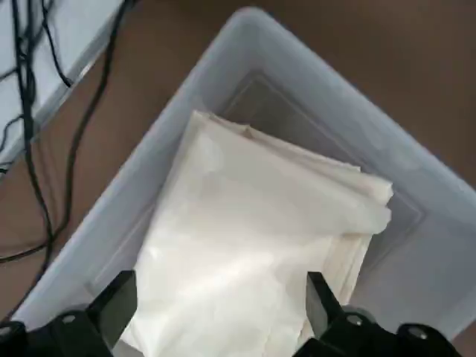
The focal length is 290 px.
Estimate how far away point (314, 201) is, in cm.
21.3
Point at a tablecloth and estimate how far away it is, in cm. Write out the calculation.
Position in the image: (253, 245)
Opposite edges: (150, 224), (349, 298)
Apparent size = √((349 - 150)² + (298 - 224)²) = 212 px
Real size ≈ 17.0 cm
Distance = focal length · real size / apparent size = 290 · 17.0 / 212 = 23.3 cm
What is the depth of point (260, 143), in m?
0.219
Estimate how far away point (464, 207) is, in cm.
19.9
